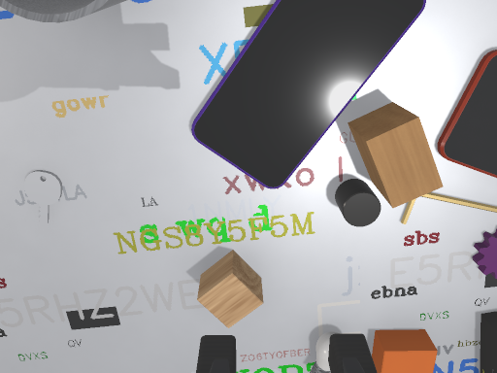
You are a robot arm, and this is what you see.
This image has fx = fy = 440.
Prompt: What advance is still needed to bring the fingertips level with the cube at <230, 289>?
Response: The forward offset of the cube at <230, 289> from the gripper's fingertips along the gripper's pointing direction is 16.2 cm.

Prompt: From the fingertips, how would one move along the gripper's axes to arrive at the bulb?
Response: Using the gripper's own axes, the move from the fingertips to the bulb is 4.9 cm right, 17.2 cm down and 17.2 cm forward.

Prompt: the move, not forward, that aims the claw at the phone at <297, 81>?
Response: To aim the arm at the phone at <297, 81>, jog it 2.2 cm right and 3.3 cm up.

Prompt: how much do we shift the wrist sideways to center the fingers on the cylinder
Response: To be in line with the cylinder, the fingertips should slide 6.3 cm right.

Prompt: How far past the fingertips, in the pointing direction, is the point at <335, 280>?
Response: The axial distance from the jaws to the point at <335, 280> is 19.6 cm.

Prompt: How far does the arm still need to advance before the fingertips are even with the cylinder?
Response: The gripper's remaining advance to be level with the cylinder is 17.3 cm.

